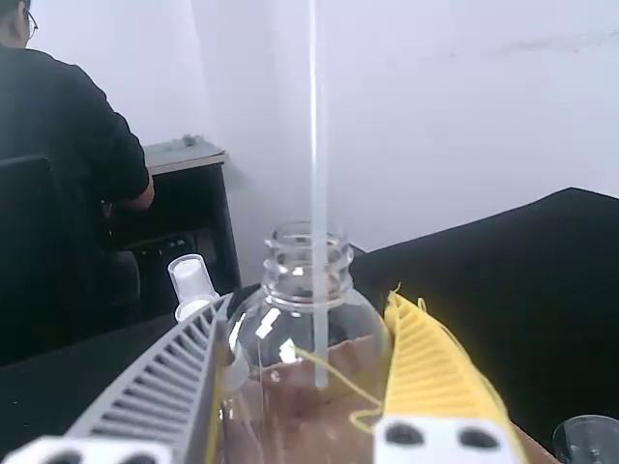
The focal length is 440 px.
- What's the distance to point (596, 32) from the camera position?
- 62.8 centimetres
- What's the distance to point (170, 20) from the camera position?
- 159.2 centimetres
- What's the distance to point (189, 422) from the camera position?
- 8.2 centimetres
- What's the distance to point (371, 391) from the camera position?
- 10.3 centimetres
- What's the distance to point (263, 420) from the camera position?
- 10.5 centimetres
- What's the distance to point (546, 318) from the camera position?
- 42.6 centimetres
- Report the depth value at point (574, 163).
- 71.1 centimetres
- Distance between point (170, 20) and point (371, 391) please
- 174.6 centimetres
